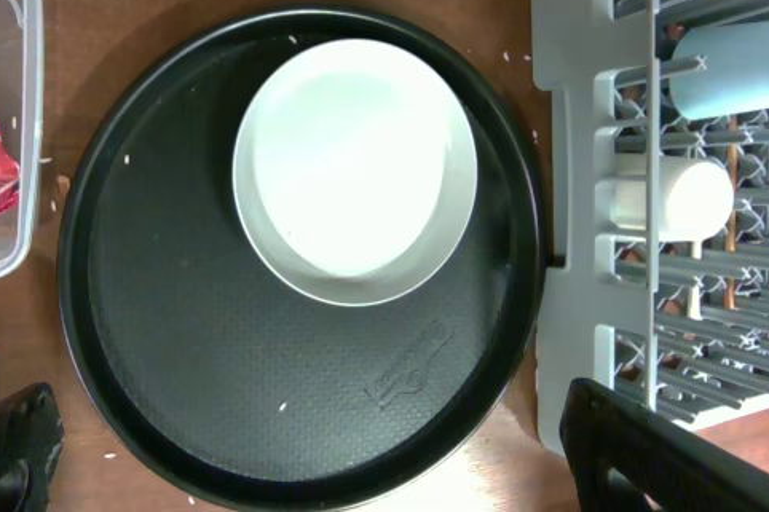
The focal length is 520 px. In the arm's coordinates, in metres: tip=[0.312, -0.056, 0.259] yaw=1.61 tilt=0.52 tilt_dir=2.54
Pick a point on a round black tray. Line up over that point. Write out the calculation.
Round black tray: at (284, 399)
Going straight down, the gripper lands at: (186, 256)
Error right in the image: about 0.070 m
Error up in the image: about -0.107 m
Image right, in the arm's axes = (cos(yaw), sin(yaw)) = (cos(1.61), sin(1.61)) = (-0.039, 0.999)
Image up, in the arm's axes = (-sin(yaw), cos(yaw)) = (-0.999, -0.039)
Move = error right * image right + error up * image up = 0.070 * (-0.039, 0.999) + (-0.107) * (-0.999, -0.039) = (0.104, 0.074) m
New position = tip + move = (0.312, -0.056) + (0.104, 0.074) = (0.416, 0.018) m
Distance to move = sqrt(0.104^2 + 0.074^2) = 0.128 m
Lined up before the move (within 0.02 m)? 0.128 >= 0.02, so no
